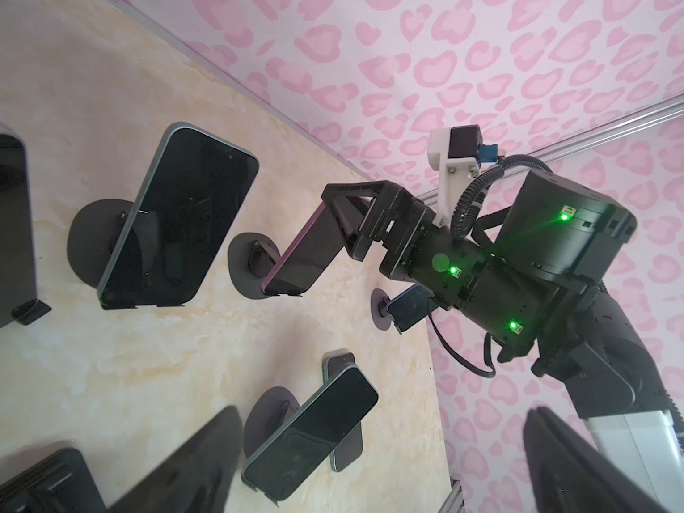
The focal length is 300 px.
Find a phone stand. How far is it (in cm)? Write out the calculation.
Position in the image: (97, 223)
Endpoints: (76, 274), (108, 199)
Size in pixels = √((108 − 76)² + (274 − 199)²) = 82 px
Physical size ≈ 6.6 cm
Distance from the camera = focal length × physical size / size in pixels = 300 × 6.6 / 82 = 24.1 cm
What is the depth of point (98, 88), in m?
0.284
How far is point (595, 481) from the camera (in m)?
0.066
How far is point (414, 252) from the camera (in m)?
0.262
